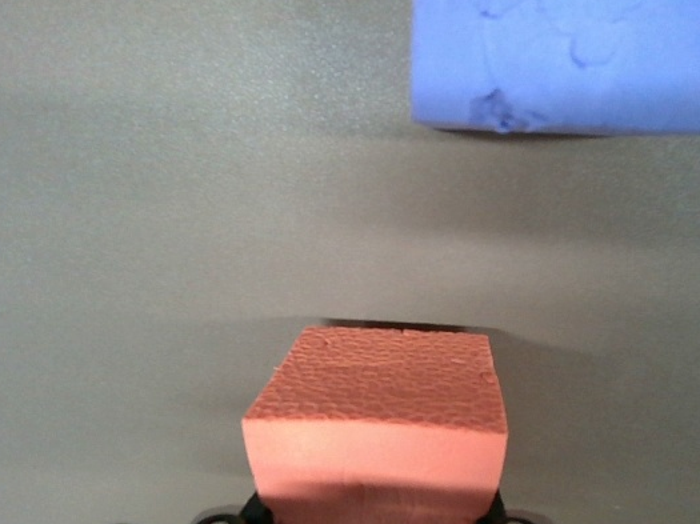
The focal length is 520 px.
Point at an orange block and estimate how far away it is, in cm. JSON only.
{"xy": [375, 434], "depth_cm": 11.4}
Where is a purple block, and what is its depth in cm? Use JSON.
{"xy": [574, 58], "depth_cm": 9.7}
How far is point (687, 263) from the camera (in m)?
0.164
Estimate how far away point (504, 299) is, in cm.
17.3
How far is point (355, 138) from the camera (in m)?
0.160
